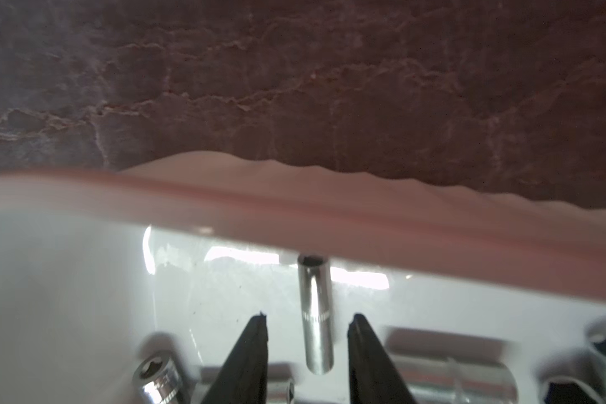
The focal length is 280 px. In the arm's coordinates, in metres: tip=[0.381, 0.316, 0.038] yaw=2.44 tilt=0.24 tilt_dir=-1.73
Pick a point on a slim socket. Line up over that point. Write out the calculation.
Slim socket: at (316, 318)
Going straight down, the gripper lands at: (309, 305)
Gap right in the image ≈ 0.002 m
Gap up in the image ≈ -0.004 m
Image right, in the arm's axes = (cos(yaw), sin(yaw)) = (cos(2.44), sin(2.44)) = (-0.764, 0.645)
Image up, in the arm's axes = (-sin(yaw), cos(yaw)) = (-0.645, -0.764)
Move = gap right × image right + gap up × image up = 0.002 × (-0.764, 0.645) + (-0.004) × (-0.645, -0.764) = (0.001, 0.004) m
Goal = tip + move = (0.381, 0.316) + (0.001, 0.004) = (0.382, 0.320) m
Length of the move = √(0.001² + 0.004²) = 0.004 m
Lined up already (within 0.02 m)? 0.004 < 0.02, so yes
